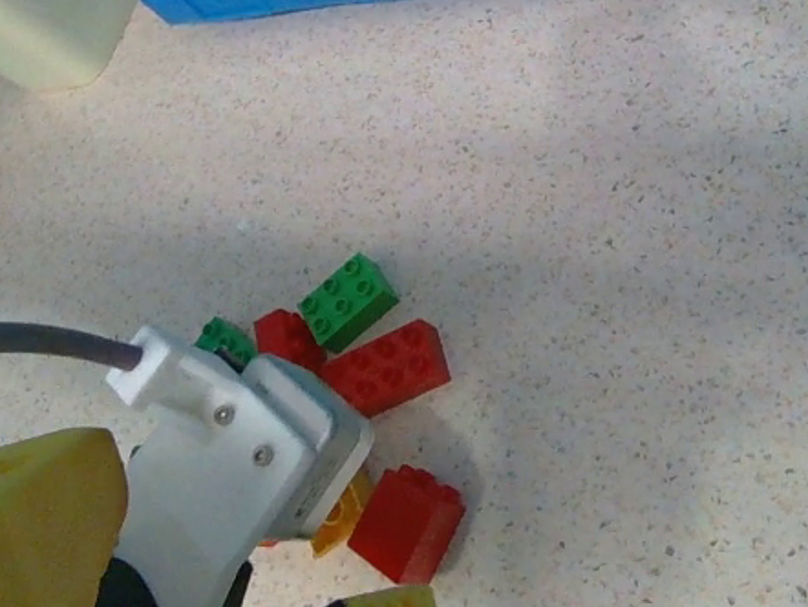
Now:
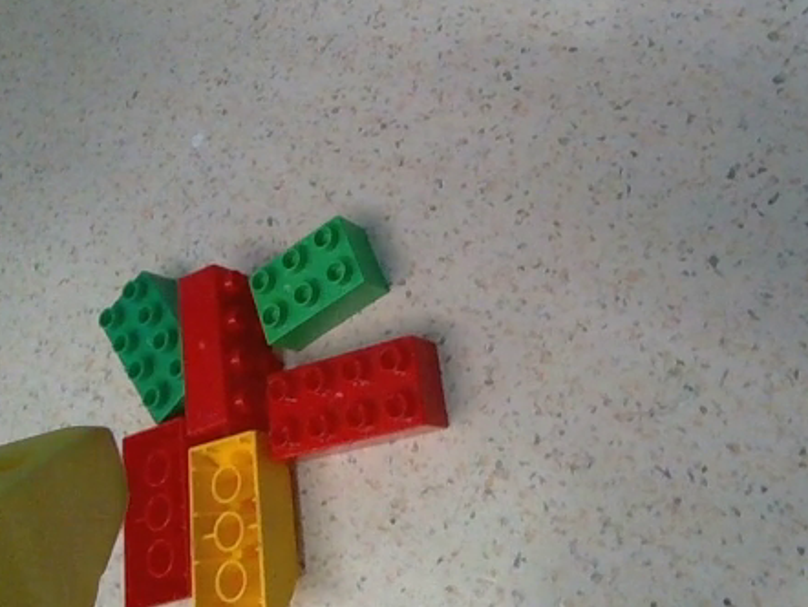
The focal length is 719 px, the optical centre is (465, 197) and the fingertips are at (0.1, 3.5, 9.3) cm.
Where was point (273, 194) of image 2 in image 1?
[305, 252]
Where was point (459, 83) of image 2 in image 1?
[433, 158]
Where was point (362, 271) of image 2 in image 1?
[380, 286]
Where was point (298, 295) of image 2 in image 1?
[338, 306]
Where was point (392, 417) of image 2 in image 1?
[412, 377]
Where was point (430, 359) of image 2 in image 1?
[435, 337]
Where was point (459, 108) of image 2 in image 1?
[435, 174]
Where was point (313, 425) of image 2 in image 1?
[358, 390]
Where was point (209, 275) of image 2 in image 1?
[276, 317]
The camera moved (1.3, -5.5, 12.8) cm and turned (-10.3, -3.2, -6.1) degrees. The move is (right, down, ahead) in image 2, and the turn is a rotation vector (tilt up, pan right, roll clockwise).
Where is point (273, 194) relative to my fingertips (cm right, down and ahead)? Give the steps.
Match in image 1: (305, 252)
Lens distortion: small
With the camera's turn undone = (305, 252) rotated by (10.3, 3.2, 6.1) degrees = (348, 108)
Parallax in y = 108 - 194 = -86 px
Pixels from centre = 108 - 197 = -89 px
Depth = (focal length · move down - pixels from centre · move ahead) / parallax = (719 · (-5.5) - (-89) · 12.8) / (-86) = (-3954.5 - (-1139.2)) / (-86) = -2815.3 / (-86) = 32.7 cm
Right of the camera = (x - centre x) · depth / focal length = (273 - 465) · 32.7 / 719 = -8.7 cm
Down from the camera = (y - centre y) · depth / focal length = (194 - 197) · 32.7 / 719 = -0.1 cm
From the fingertips = (right, down, depth) - fingertips = (-8.7, -0.1, 32.7) - (0.1, 3.5, 9.3) = (-8.8, -3.6, 23.4) cm
Is that point where the fingertips would close? no
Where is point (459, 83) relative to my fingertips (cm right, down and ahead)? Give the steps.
Match in image 1: (433, 158)
Lens distortion: small
With the camera's turn undone = (433, 158) rotated by (10.3, 3.2, 6.1) degrees = (484, 25)
Parallax in y = 25 - 83 = -58 px
Pixels from centre = 25 - 197 = -172 px
Depth = (focal length · move down - pixels from centre · move ahead) / parallax = (719 · (-5.5) - (-172) · 12.8) / (-58) = (-3954.5 - (-2201.6)) / (-58) = -1752.9 / (-58) = 30.2 cm
Right of the camera = (x - centre x) · depth / focal length = (459 - 465) · 30.2 / 719 = -0.3 cm
Down from the camera = (y - centre y) · depth / focal length = (83 - 197) · 30.2 / 719 = -4.8 cm
From the fingertips = (right, down, depth) - fingertips = (-0.3, -4.8, 30.2) - (0.1, 3.5, 9.3) = (-0.4, -8.3, 20.9) cm
Is that point where the fingertips would close? no
